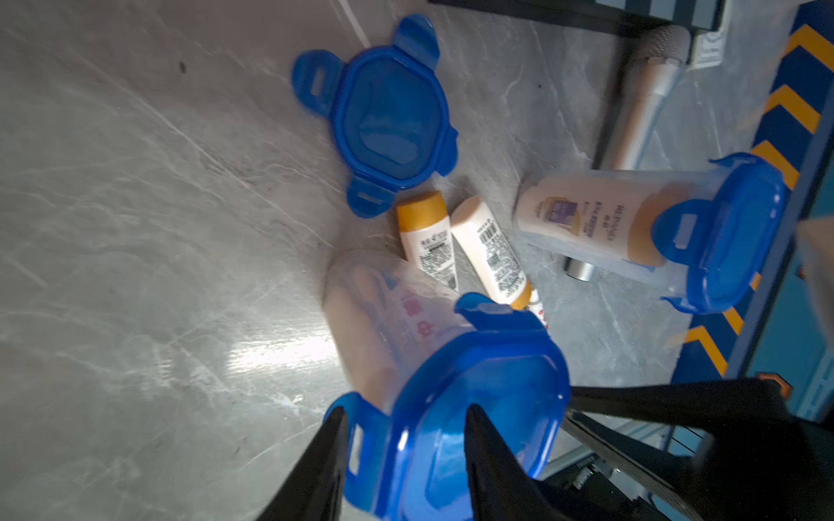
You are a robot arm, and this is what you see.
<question>Looking through the wrist camera, do I go up or down to face the loose blue lid head-on?</question>
<answer>up</answer>
<question>How far forward of the tool tip is the loose blue lid, along the tool axis in m? Round it.</question>
<answer>0.15</answer>
<question>Does the loose blue lid appear on the left or right relative to the tool tip?</question>
<answer>left</answer>
